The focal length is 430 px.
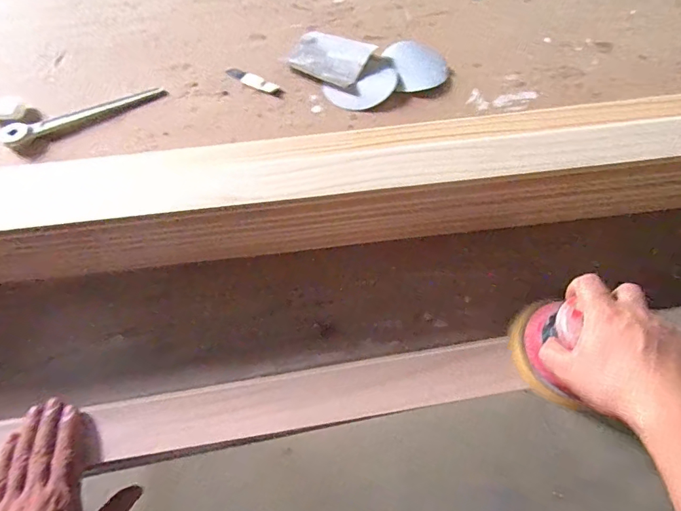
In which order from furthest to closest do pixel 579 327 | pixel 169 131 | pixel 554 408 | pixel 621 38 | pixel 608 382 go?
pixel 554 408, pixel 621 38, pixel 169 131, pixel 579 327, pixel 608 382

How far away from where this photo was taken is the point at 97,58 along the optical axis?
2.495 feet

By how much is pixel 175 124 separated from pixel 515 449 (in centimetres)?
131.2

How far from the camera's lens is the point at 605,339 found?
355 mm

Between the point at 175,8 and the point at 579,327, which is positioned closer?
the point at 579,327

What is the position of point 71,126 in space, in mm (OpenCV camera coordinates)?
(-418, -201, 669)

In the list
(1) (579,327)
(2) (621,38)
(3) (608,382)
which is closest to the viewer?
(3) (608,382)

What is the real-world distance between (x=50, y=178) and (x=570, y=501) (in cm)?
151.1

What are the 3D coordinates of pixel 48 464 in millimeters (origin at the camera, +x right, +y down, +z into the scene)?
(-280, 200, 412)

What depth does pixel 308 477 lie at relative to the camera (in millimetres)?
1312

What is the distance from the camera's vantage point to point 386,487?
1338 millimetres

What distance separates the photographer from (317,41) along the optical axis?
74.9 centimetres

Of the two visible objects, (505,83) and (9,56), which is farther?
(9,56)

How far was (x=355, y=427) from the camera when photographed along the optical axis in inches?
53.90

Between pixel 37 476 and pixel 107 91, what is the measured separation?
0.573 metres

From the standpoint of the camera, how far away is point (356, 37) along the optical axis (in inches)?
29.91

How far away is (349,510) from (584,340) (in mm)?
1185

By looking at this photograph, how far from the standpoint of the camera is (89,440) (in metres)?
0.427

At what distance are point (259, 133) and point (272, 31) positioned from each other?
24.5 cm

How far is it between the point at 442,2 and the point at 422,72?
0.232 metres

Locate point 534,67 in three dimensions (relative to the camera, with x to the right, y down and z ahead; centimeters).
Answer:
(32.4, -31.4, 71.7)

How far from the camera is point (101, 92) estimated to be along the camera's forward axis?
707 mm

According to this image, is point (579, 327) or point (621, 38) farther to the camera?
point (621, 38)
